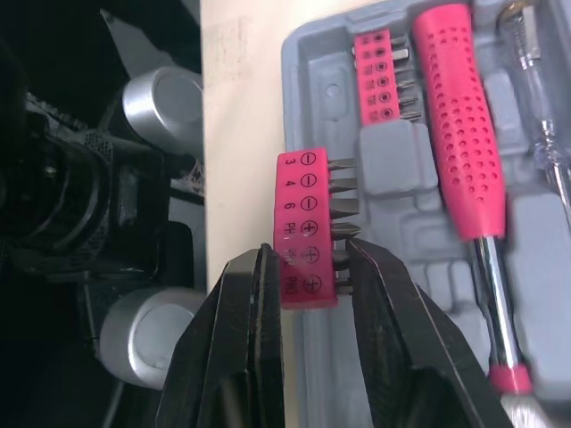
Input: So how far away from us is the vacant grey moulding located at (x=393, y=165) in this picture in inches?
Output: Around 5.4 inches
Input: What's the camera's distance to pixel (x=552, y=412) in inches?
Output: Around 4.3 inches
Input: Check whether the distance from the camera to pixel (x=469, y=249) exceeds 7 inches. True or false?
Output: False
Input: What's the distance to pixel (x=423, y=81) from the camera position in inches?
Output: Around 5.9 inches
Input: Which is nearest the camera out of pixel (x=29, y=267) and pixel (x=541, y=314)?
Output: Pixel (x=541, y=314)
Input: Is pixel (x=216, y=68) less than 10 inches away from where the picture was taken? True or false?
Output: True
